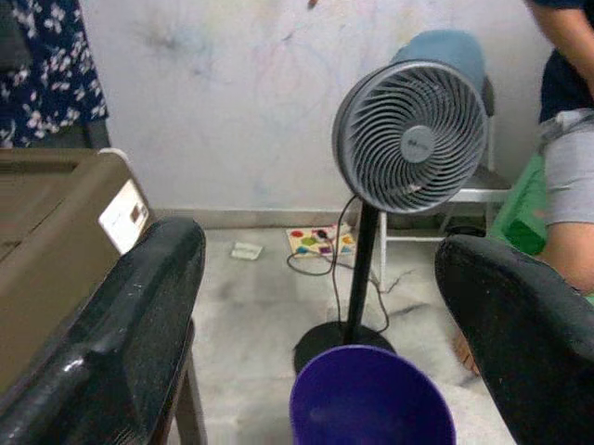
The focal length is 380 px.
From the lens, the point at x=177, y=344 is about 8 cm away.
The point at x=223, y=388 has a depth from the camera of 93 cm.
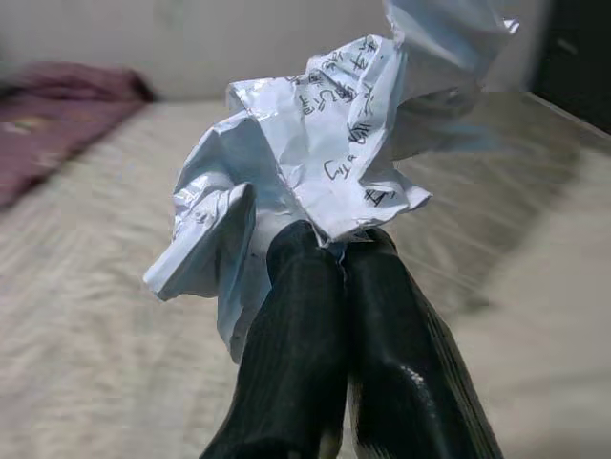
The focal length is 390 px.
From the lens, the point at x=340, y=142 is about 10 cm away.
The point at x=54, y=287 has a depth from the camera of 54 cm.
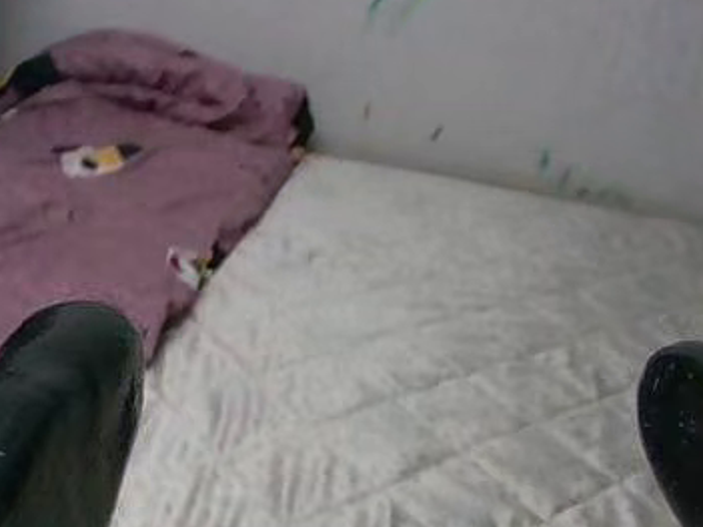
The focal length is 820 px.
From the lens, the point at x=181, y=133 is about 120 cm away.
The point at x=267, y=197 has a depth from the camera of 110 cm.
